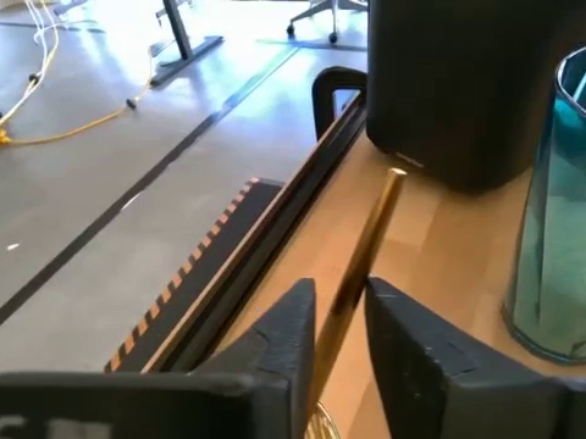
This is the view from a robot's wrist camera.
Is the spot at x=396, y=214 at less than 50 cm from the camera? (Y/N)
Y
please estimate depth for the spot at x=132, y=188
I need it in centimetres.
about 186.1 cm
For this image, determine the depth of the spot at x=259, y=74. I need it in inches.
about 101.1 in
